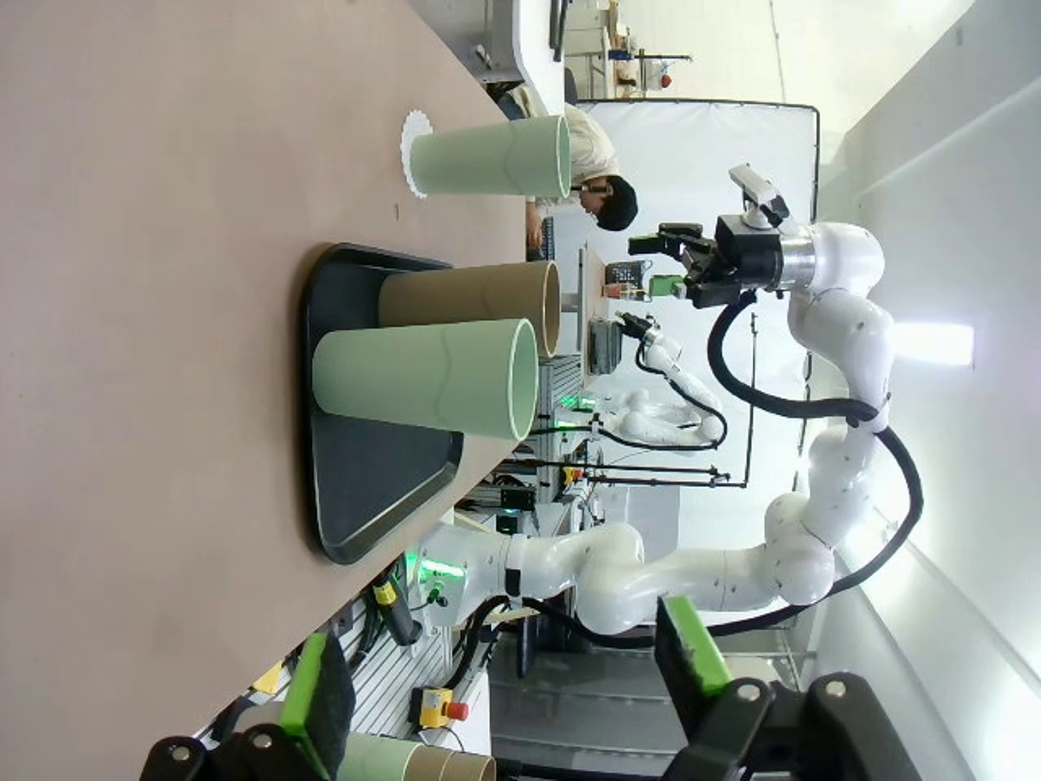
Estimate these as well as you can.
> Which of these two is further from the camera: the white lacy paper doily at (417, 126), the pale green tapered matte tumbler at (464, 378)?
the white lacy paper doily
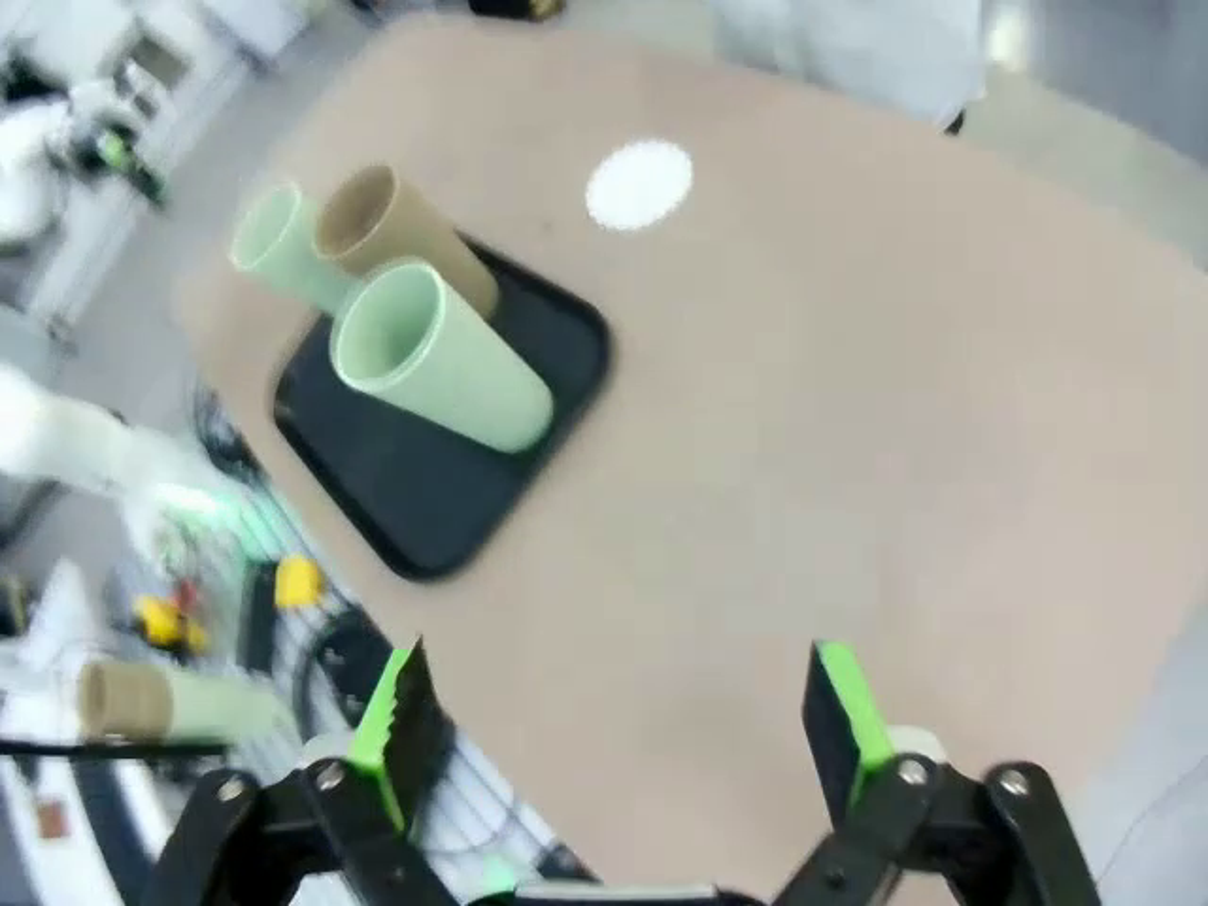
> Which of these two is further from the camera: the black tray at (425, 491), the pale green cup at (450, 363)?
the black tray
